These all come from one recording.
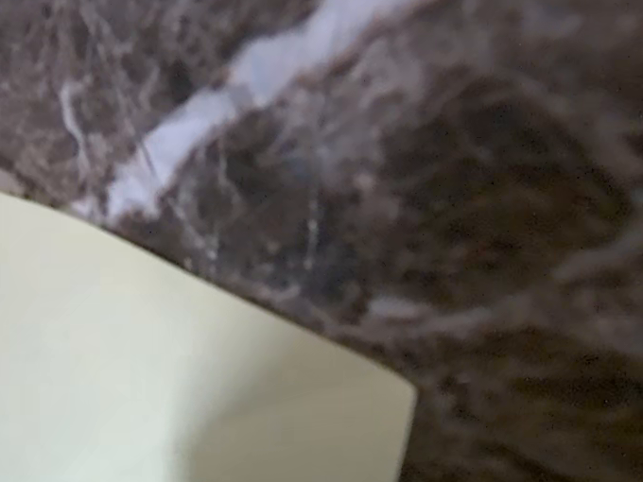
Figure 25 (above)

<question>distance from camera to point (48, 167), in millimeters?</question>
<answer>86 millimetres</answer>
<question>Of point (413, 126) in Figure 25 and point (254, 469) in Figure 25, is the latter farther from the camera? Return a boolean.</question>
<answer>true</answer>
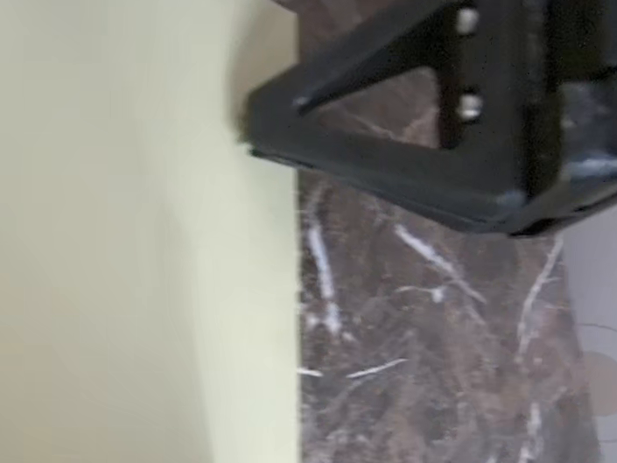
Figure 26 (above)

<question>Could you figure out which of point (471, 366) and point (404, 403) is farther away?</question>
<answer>point (471, 366)</answer>
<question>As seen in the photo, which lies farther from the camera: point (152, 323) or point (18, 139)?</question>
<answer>point (152, 323)</answer>
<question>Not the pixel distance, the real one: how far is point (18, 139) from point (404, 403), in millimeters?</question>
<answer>177 millimetres</answer>
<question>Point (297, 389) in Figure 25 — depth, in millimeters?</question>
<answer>78 millimetres</answer>
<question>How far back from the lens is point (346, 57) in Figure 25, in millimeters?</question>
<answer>60 millimetres</answer>
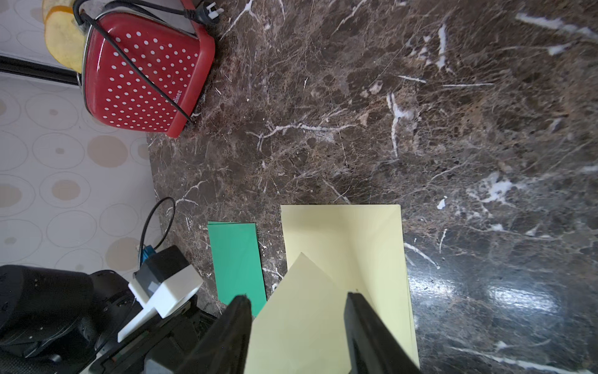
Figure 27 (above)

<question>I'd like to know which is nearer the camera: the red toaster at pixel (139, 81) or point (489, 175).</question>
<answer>point (489, 175)</answer>
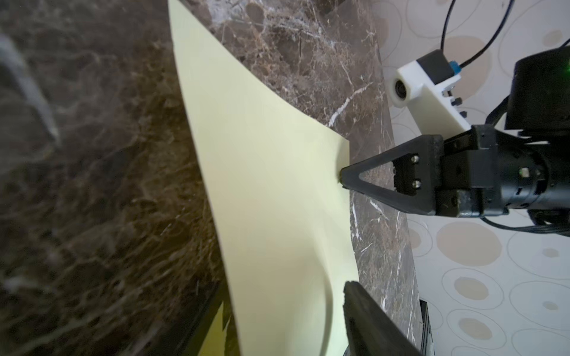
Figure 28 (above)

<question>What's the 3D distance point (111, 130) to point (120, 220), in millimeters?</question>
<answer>32 millimetres</answer>
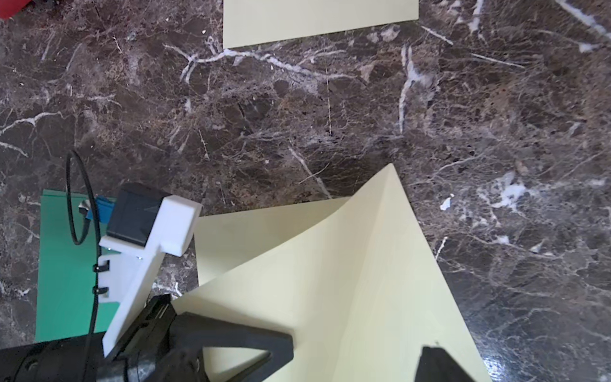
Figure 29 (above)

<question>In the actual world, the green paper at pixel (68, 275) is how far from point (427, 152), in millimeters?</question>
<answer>459 millimetres</answer>
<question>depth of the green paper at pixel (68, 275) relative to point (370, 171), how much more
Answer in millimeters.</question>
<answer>132 millimetres</answer>
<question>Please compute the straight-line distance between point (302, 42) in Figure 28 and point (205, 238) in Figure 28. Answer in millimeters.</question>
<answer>166 millimetres</answer>
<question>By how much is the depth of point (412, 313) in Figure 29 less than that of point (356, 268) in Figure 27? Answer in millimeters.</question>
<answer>54 millimetres</answer>
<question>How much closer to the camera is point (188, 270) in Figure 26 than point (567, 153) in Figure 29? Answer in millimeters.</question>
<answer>72 millimetres</answer>
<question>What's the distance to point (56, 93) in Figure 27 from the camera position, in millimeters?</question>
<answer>643 millimetres</answer>
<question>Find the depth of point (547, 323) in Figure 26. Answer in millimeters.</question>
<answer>376 millimetres</answer>
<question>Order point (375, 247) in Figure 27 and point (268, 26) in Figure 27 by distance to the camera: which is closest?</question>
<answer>point (375, 247) in Figure 27</answer>
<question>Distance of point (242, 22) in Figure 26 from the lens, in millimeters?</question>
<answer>200 millimetres</answer>
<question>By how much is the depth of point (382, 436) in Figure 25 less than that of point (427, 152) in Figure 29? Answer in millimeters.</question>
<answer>198 millimetres</answer>
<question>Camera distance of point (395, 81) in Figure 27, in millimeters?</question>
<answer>244 millimetres</answer>
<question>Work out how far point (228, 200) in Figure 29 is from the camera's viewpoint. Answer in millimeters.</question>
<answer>340 millimetres</answer>
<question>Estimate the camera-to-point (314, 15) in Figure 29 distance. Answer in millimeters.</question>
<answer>306 millimetres</answer>
